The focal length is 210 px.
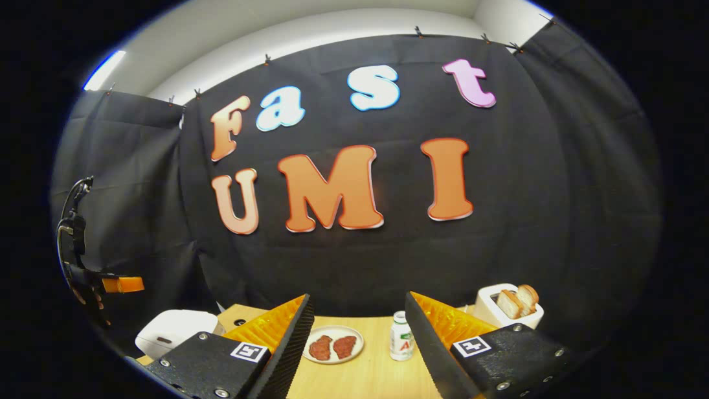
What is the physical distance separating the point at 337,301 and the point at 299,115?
84.9 centimetres

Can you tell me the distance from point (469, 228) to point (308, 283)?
656 millimetres

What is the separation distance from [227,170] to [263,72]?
0.575 metres

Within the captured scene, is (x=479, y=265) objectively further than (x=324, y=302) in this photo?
No

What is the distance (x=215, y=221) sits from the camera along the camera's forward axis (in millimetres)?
821

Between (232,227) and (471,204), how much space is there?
961 millimetres

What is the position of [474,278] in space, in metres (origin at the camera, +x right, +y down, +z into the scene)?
(0.456, 0.337, 0.635)

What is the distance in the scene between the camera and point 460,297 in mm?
644

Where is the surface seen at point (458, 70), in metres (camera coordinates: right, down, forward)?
(0.433, -0.617, 0.629)

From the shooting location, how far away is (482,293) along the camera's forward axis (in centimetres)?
43.8

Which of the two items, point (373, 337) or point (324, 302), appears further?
point (324, 302)

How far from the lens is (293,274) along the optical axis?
2.504 feet

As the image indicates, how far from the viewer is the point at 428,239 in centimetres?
67.0

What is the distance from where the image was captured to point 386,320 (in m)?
0.608

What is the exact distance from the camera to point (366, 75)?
2.279 feet

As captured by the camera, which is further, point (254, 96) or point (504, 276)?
point (254, 96)

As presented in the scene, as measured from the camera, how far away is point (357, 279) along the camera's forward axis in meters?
0.719

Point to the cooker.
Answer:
[175,331]
